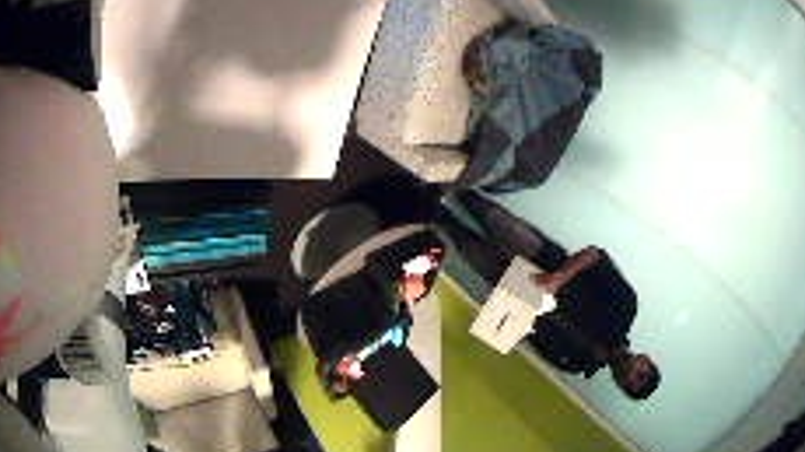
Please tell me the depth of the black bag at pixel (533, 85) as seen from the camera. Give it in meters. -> 1.00
